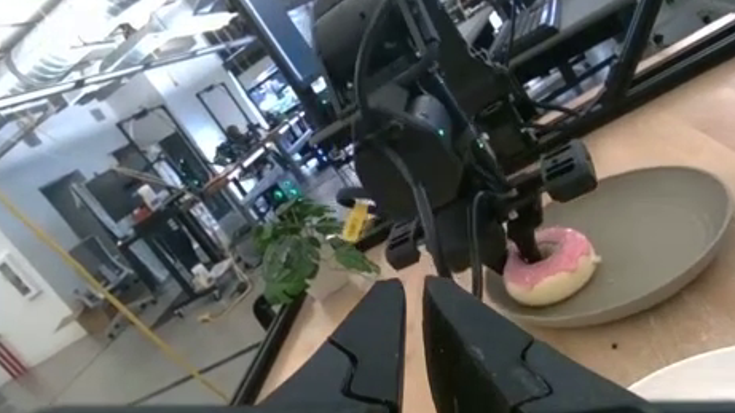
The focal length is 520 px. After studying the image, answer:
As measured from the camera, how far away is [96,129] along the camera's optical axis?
171.17 inches

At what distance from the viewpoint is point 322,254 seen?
2.206 ft

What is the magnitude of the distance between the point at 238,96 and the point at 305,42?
3.48 m

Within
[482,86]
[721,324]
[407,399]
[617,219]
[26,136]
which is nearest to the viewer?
[721,324]

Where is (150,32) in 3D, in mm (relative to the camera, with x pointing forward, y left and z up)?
(4350, 1856, 1487)

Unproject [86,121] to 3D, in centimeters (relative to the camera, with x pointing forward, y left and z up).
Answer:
(432.4, 238.8, 71.9)

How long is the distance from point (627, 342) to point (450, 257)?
12.7cm

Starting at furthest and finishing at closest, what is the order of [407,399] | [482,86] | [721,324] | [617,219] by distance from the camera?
[482,86] → [617,219] → [407,399] → [721,324]

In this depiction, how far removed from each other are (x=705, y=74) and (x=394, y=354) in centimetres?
70.0

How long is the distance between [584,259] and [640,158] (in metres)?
0.20

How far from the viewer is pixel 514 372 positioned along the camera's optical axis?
0.216 ft

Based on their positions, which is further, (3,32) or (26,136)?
(26,136)

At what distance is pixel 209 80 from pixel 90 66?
97.8 centimetres

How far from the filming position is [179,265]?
149.99 inches

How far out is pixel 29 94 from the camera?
13.136 ft

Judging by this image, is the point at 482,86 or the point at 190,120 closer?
the point at 482,86

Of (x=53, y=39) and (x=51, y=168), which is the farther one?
(x=51, y=168)

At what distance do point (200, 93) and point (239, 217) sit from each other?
1255 mm

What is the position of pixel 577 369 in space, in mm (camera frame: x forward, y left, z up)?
(67, -27, -21)

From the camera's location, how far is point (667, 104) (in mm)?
607

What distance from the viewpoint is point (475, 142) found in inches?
14.97

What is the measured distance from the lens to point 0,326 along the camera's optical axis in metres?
4.46

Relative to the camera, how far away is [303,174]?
162.88 inches
